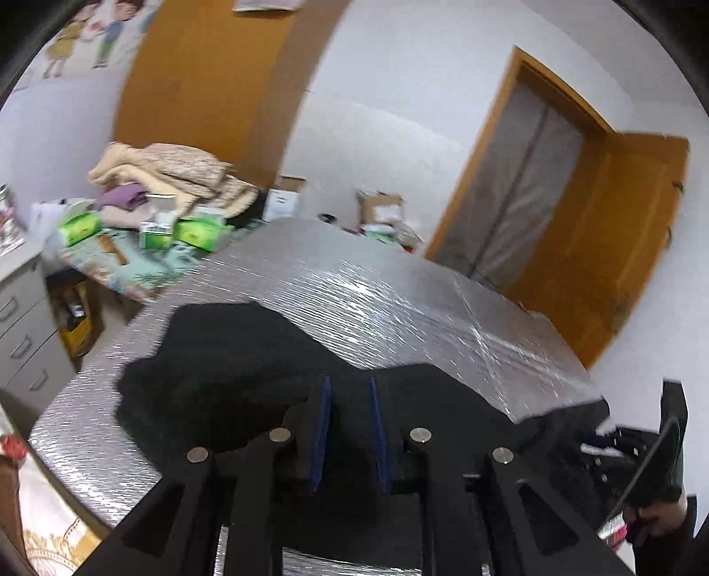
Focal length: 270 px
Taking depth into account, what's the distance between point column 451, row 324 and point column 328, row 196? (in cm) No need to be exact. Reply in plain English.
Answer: Estimated: 121 centimetres.
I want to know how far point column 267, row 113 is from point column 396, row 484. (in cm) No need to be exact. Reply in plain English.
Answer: ~122 centimetres
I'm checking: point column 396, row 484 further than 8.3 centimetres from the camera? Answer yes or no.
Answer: no
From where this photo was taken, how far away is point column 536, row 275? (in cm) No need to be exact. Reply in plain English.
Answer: The camera is 156 centimetres from point column 536, row 275.
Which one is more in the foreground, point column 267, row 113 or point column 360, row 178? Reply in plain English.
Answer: It's point column 267, row 113.
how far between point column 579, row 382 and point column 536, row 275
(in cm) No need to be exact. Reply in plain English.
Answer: roughly 134 centimetres
